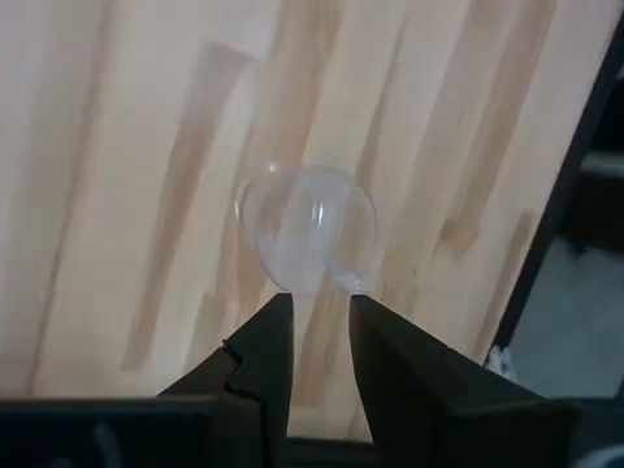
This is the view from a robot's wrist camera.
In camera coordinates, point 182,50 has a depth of 25.8 centimetres.
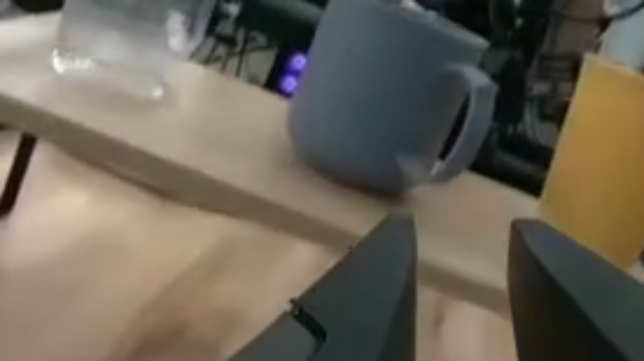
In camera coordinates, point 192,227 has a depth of 50.3 centimetres.
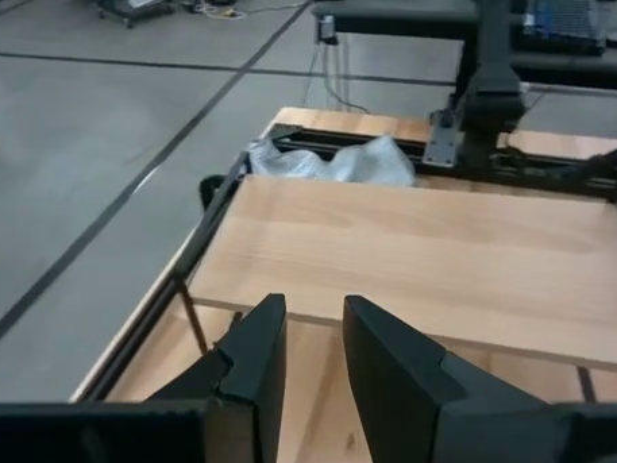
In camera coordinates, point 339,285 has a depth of 40.5 centimetres.
